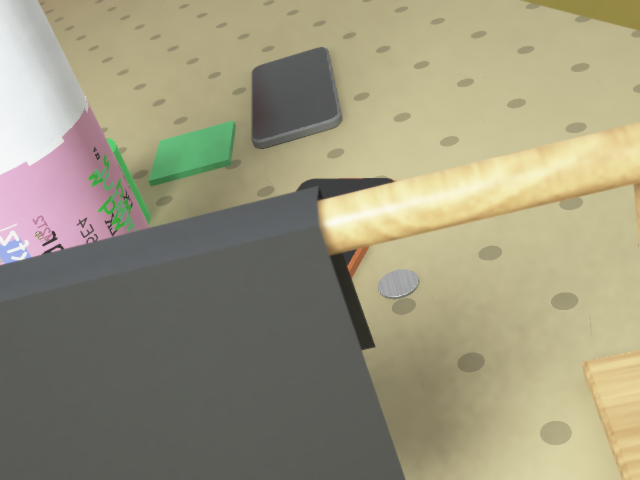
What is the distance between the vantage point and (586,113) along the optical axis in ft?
1.758

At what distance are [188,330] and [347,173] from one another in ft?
1.127

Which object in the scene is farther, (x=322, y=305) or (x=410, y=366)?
(x=410, y=366)

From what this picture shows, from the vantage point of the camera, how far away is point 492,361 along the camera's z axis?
38.8 cm

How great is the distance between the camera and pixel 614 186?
0.208 metres

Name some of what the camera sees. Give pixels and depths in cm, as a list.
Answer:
- phone [293, 98]: 65.9 cm
- tile [193, 153]: 63.9 cm

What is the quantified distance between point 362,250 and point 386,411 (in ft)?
0.391

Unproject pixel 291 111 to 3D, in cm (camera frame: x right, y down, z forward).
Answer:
(-2.2, -9.8, 64.2)

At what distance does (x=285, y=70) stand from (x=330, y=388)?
50.5cm

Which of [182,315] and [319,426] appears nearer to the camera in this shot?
[182,315]

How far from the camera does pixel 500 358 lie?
38.8cm

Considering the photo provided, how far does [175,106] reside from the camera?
0.735m

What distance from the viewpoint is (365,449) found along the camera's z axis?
0.830 feet

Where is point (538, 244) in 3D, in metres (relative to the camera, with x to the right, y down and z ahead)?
(0.116, 0.002, 0.446)

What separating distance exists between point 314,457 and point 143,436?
0.052 meters

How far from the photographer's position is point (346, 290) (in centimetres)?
24.9

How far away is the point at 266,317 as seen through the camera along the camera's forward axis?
0.226 metres

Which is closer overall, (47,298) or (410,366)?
(47,298)
